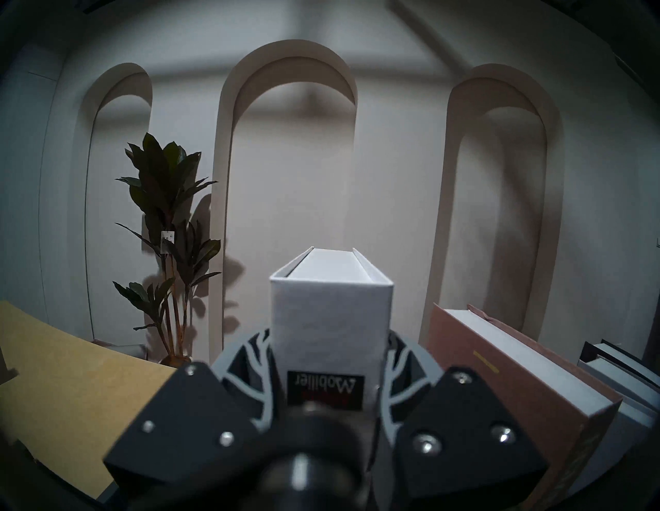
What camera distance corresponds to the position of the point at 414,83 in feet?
4.128

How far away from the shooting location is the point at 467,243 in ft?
5.033

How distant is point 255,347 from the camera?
0.093 meters

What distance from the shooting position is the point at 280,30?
126.6 cm

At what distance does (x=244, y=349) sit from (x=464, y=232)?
170.5cm

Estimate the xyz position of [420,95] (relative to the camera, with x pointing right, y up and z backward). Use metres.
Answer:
(0.510, 0.879, -1.265)

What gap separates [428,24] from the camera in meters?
1.198

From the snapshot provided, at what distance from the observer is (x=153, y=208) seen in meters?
1.251

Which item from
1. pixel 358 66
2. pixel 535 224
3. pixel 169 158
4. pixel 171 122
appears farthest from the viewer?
pixel 535 224

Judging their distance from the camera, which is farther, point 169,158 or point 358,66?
point 358,66

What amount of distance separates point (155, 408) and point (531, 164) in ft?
6.716

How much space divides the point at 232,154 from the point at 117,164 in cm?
95.4

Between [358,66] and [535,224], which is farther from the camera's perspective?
[535,224]

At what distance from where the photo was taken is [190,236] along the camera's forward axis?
1.421m

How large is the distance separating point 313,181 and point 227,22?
1.151m

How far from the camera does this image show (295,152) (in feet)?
5.066

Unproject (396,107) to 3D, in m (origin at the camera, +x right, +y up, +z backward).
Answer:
(0.377, 0.808, -1.285)
